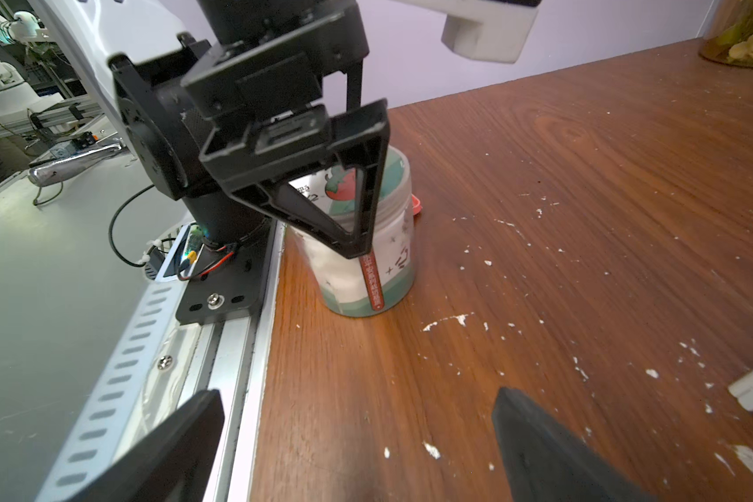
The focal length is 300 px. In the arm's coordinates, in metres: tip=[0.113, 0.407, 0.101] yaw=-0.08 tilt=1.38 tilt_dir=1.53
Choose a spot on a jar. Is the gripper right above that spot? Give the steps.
Jar: pixel (363, 284)
Spot straight below the gripper: (392, 495)
Error right in the picture ≈ -0.005 m
Error up in the picture ≈ 0.102 m
Picture right, in the arm's axes = (cos(yaw), sin(yaw)) = (cos(-0.08), sin(-0.08)) = (0.997, -0.080)
Picture up, in the arm's axes = (-sin(yaw), cos(yaw)) = (0.080, 0.997)
Move = error right × picture right + error up × picture up = -0.005 × (0.997, -0.080) + 0.102 × (0.080, 0.997) = (0.003, 0.102) m
Target = tip + move = (0.113, 0.407) + (0.003, 0.102) = (0.116, 0.509) m
Distance to move = √(0.003² + 0.102²) = 0.102 m
Lined up (within 0.02 m)? 0.102 ≥ 0.02, so no
